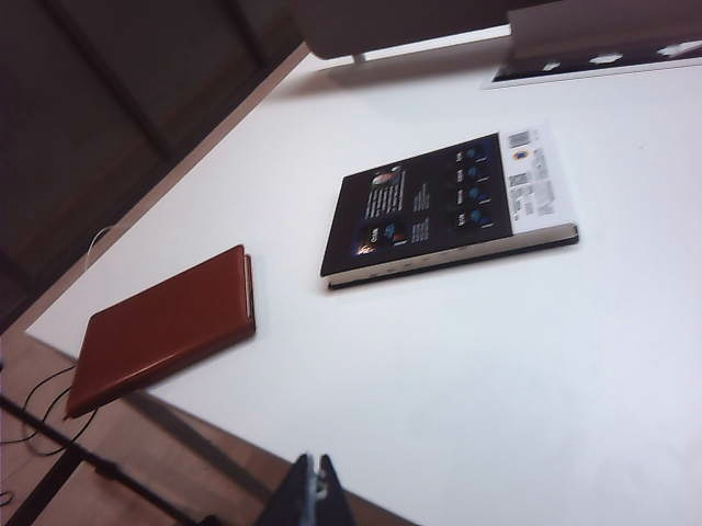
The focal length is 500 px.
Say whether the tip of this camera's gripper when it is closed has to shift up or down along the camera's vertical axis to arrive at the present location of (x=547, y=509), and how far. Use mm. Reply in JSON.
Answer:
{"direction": "down", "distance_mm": 112}

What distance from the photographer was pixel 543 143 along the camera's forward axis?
1.696 feet

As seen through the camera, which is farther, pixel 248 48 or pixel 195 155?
pixel 248 48

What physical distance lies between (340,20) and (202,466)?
3.892 feet

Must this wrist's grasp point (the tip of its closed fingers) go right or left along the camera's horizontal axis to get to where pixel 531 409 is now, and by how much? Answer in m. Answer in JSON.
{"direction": "right", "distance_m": 0.130}

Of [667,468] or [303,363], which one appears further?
[303,363]

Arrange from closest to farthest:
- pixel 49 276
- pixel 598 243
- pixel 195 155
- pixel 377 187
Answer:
pixel 598 243 → pixel 377 187 → pixel 49 276 → pixel 195 155

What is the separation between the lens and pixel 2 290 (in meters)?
2.552

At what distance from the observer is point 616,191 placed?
46.0 cm

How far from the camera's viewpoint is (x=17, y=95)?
8.250 ft

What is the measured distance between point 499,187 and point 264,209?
1.128 ft

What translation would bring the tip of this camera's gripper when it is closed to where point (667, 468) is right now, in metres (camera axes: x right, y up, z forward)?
(0.189, -0.083, 0.195)

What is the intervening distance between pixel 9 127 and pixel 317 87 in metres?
2.295

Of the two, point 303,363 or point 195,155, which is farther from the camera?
point 195,155

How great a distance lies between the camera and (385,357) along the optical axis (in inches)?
16.99

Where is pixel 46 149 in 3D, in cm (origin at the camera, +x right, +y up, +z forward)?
(-164.5, 59.3, 265.3)

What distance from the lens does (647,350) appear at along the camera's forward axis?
1.130 ft

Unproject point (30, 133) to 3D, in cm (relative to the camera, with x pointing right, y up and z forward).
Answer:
(-168.9, 66.4, 258.3)

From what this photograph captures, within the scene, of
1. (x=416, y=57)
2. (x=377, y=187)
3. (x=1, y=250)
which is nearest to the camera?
(x=377, y=187)

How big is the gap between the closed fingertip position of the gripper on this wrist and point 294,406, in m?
0.354

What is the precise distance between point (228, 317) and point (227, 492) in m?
0.963

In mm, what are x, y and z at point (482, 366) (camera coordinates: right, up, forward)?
(97, -82, 387)

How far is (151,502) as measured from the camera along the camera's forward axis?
1196 millimetres

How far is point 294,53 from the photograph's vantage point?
3.802 metres

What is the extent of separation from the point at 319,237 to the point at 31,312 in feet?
8.387

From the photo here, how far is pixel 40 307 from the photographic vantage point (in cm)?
257.8

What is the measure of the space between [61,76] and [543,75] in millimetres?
2812
